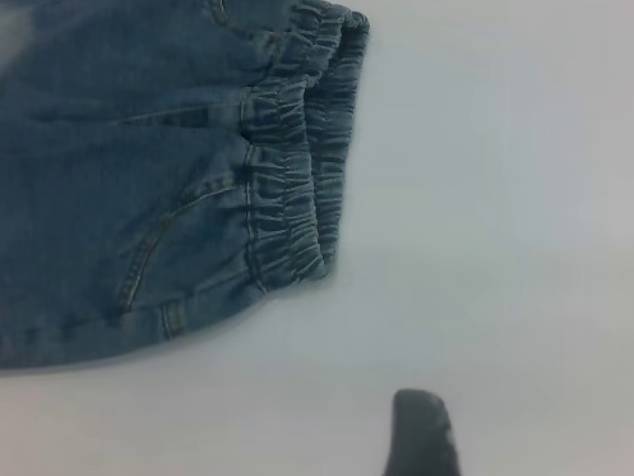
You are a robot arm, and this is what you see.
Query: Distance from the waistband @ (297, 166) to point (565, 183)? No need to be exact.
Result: About 17 cm
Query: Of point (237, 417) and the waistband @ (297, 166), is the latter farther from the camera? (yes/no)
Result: Yes
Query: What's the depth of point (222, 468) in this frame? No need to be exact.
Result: About 41 cm
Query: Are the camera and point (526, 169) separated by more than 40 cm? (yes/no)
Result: Yes
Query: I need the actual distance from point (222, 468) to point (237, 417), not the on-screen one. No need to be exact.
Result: About 3 cm
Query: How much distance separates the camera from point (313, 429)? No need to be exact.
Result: About 41 cm
